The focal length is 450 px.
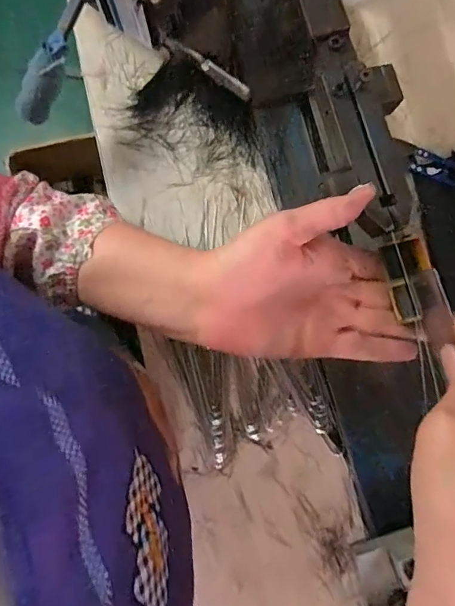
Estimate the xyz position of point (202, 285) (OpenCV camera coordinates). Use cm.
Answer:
(-1.4, -1.3, 27.0)

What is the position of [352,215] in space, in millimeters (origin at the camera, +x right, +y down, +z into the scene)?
(74, -53, 258)

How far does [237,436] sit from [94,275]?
0.710 feet

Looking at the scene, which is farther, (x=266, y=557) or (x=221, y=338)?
(x=266, y=557)

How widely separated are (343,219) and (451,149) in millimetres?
261

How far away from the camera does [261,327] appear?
275 millimetres

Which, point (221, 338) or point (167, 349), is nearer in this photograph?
point (221, 338)

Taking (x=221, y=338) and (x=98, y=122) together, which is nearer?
(x=221, y=338)

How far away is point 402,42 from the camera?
441 millimetres

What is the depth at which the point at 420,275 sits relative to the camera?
11.12 inches

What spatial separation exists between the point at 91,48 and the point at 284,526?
0.505 m

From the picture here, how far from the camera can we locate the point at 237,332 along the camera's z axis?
0.276 meters

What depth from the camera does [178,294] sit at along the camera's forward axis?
0.277m

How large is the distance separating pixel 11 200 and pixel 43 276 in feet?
0.194

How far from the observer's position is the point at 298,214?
0.834 feet

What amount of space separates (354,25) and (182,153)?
239 millimetres

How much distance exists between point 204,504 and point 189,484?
0.070 ft

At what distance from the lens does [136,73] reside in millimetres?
450

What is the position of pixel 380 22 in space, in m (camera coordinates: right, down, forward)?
(0.168, -0.306, 0.441)

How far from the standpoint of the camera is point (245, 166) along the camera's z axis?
0.447 metres

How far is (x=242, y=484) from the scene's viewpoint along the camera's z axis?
0.440 metres
